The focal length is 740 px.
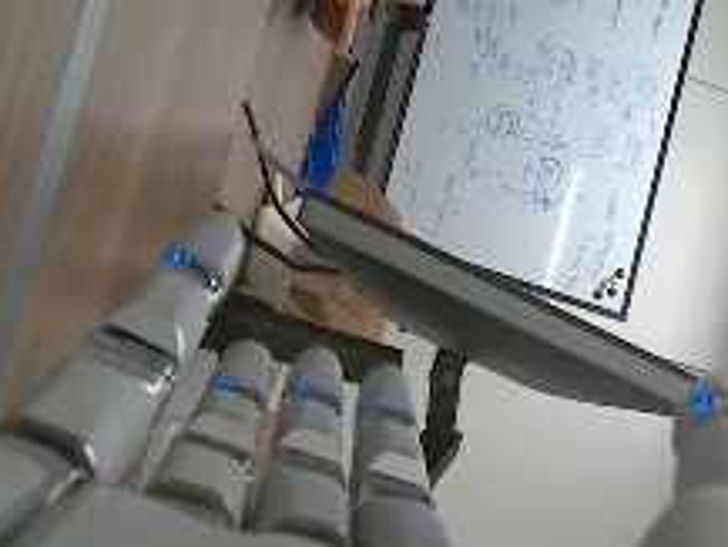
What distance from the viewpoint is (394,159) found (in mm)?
2095

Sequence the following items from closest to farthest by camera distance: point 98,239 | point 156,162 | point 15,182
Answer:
point 15,182 < point 98,239 < point 156,162

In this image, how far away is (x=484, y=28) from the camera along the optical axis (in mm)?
2123

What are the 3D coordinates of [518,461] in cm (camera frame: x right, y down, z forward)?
(48.9, 54.4, 222.6)

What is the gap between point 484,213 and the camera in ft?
6.862

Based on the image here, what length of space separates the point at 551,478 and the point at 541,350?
1.799 meters

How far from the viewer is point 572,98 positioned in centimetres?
211.9

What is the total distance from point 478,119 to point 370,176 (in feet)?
1.103

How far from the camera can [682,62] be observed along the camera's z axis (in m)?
2.138

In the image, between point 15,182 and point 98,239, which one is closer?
point 15,182

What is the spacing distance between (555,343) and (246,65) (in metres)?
0.287

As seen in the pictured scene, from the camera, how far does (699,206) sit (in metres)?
2.318

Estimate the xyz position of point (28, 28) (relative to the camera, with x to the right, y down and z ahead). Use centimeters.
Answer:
(-9.6, -6.5, 24.1)

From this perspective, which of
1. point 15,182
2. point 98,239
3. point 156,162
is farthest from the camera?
point 156,162

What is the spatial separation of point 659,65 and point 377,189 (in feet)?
2.940

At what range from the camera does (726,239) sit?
2312 mm

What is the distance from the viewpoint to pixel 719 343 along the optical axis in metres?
2.288

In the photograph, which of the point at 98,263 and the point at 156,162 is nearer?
the point at 98,263

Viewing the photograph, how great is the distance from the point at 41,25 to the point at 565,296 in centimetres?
196.5

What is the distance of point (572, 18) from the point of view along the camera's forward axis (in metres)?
2.132

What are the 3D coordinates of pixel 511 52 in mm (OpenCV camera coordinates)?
(430, -567, 2121)

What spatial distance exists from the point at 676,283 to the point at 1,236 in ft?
7.664
